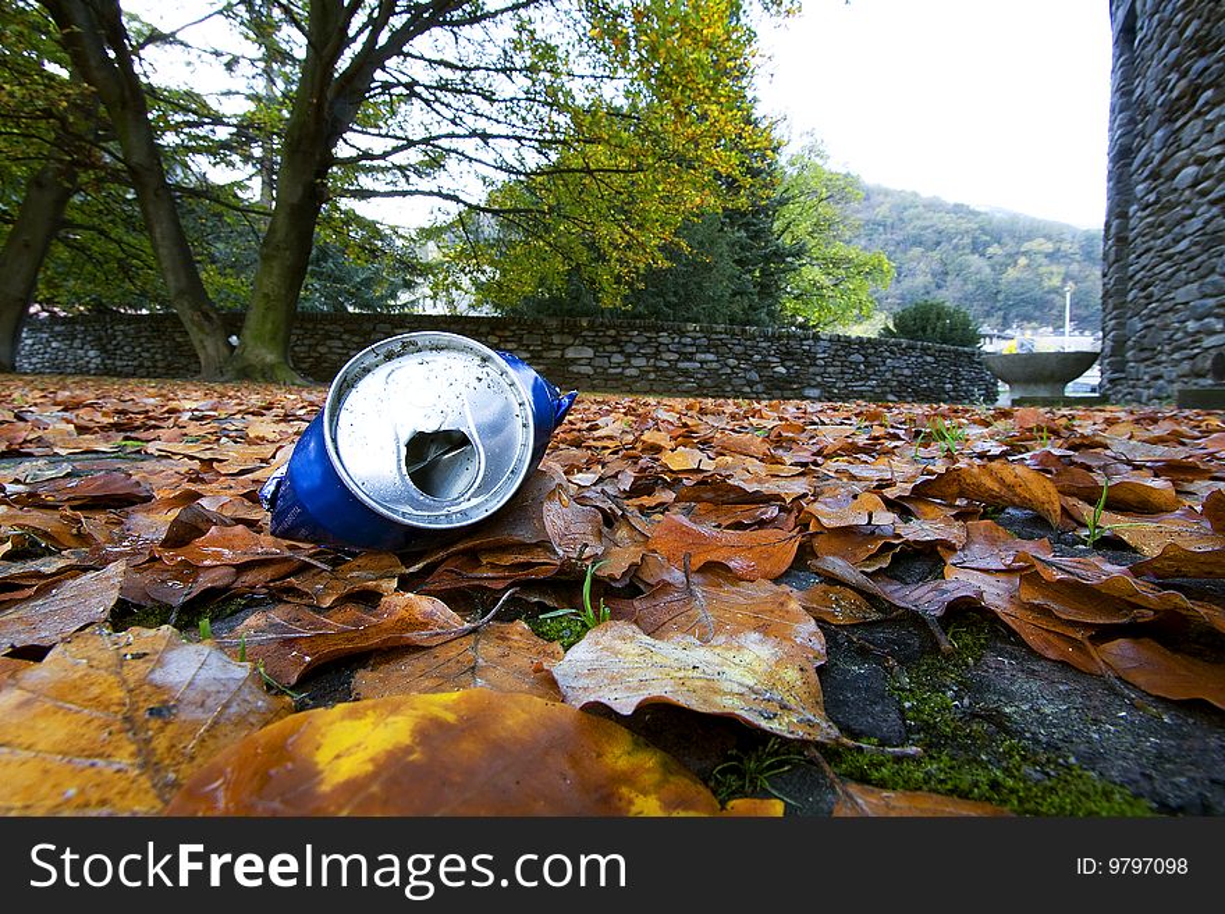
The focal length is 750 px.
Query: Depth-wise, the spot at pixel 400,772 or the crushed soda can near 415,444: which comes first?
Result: the spot at pixel 400,772
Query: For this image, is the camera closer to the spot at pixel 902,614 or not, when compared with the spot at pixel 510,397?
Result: yes
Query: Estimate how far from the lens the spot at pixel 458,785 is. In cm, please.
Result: 9.9 cm
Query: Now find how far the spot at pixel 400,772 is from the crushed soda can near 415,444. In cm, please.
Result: 11.8 cm
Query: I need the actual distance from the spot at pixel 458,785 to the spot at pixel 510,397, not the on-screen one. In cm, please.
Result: 12.4 cm
